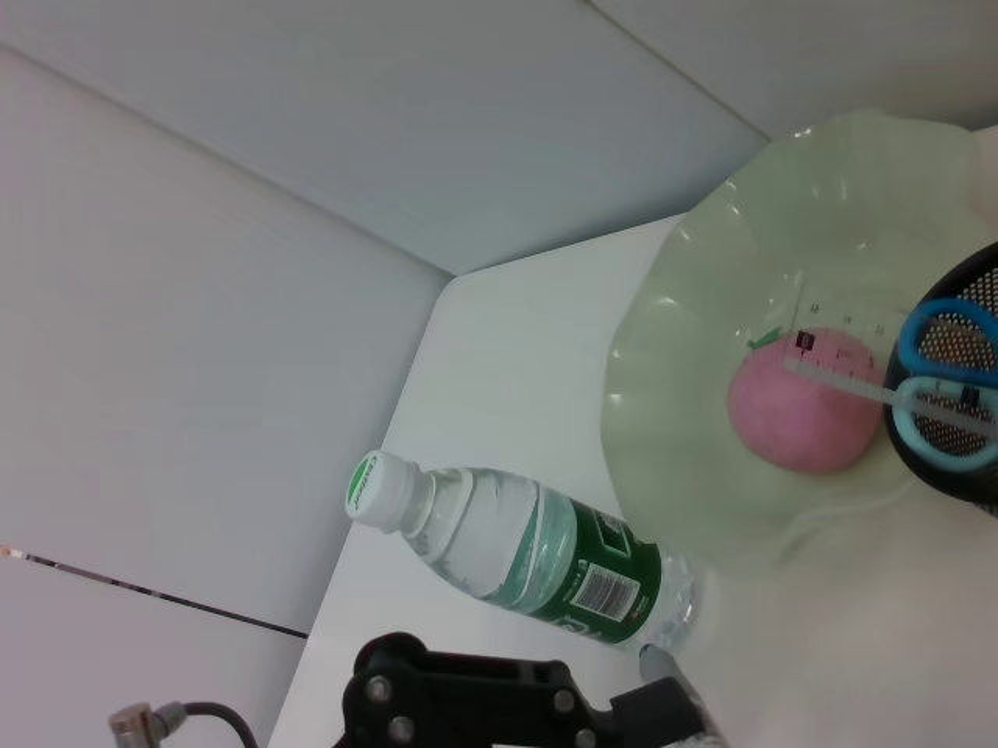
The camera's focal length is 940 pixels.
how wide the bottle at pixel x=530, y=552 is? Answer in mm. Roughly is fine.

57

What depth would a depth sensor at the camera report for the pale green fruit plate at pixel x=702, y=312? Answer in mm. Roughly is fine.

498

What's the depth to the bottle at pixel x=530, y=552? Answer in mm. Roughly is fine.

416

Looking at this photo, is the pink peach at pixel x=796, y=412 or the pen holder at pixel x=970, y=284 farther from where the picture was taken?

pink peach

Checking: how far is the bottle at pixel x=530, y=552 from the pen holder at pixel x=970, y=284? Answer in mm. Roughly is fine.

210

